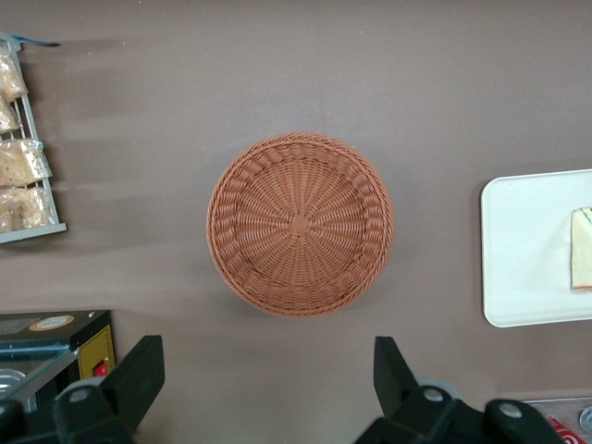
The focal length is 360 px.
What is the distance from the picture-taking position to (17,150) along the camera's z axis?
21.85 inches

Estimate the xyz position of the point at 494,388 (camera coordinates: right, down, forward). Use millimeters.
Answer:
(362, 298, 658)

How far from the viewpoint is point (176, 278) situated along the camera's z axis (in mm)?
631

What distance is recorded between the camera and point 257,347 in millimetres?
648

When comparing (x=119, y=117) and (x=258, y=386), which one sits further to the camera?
(x=258, y=386)

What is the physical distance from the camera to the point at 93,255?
24.62 inches

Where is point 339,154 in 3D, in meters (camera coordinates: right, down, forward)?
(0.062, -0.110, 0.550)

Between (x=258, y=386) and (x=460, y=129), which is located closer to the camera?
(x=460, y=129)

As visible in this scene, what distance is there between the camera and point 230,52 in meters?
0.58

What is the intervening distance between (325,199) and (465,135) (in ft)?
0.85

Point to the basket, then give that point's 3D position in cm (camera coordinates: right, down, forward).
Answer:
(300, 224), at (0.3, -0.4, 60.2)

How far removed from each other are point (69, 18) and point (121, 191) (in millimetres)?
285

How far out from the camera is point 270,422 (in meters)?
0.67

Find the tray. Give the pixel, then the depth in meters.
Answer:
[527, 251], 0.622 meters

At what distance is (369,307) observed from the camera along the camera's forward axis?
63.8cm

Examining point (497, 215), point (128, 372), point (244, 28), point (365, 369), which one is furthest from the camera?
point (365, 369)

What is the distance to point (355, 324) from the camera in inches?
25.29

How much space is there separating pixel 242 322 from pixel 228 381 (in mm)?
118

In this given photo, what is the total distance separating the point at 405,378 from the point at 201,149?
0.55 m
